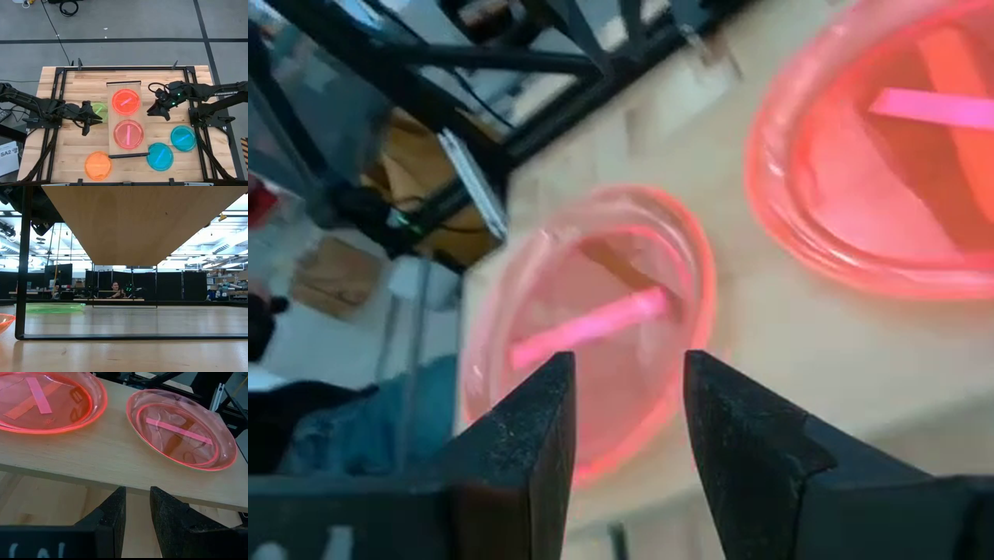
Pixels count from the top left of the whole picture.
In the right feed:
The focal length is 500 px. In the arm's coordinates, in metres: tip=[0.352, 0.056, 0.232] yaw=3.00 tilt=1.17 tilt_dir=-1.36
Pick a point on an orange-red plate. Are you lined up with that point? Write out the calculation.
Orange-red plate: pixel (936, 156)
Going straight down, the gripper lands at: (800, 476)
Error right in the image ≈ 0.082 m
Error up in the image ≈ 0.104 m
Image right, in the arm's axes = (cos(yaw), sin(yaw)) = (cos(3.00), sin(3.00)) = (-0.990, 0.141)
Image up, in the arm's axes = (-sin(yaw), cos(yaw)) = (-0.141, -0.990)
Move = error right · image right + error up · image up = 0.082 · (-0.990, 0.141) + 0.104 · (-0.141, -0.990) = (-0.096, -0.091) m
New position = tip + move = (0.352, 0.056) + (-0.096, -0.091) = (0.256, -0.035) m
Length of the move = √((-0.096)² + (-0.091)²) = 0.132 m
Lined up (within 0.02 m)? 0.132 ≥ 0.02, so no
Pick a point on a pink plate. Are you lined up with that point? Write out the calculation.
Pink plate: pixel (592, 342)
Going straight down, the gripper lands at: (800, 476)
Error right in the image ≈ -0.085 m
Error up in the image ≈ 0.085 m
Image right, in the arm's axes = (cos(yaw), sin(yaw)) = (cos(3.00), sin(3.00)) = (-0.990, 0.141)
Image up, in the arm's axes = (-sin(yaw), cos(yaw)) = (-0.141, -0.990)
Move = error right · image right + error up · image up = -0.085 · (-0.990, 0.141) + 0.085 · (-0.141, -0.990) = (0.072, -0.096) m
New position = tip + move = (0.352, 0.056) + (0.072, -0.096) = (0.424, -0.040) m
Length of the move = √(0.072² + (-0.096)²) = 0.120 m
Lined up (within 0.02 m)? 0.120 ≥ 0.02, so no
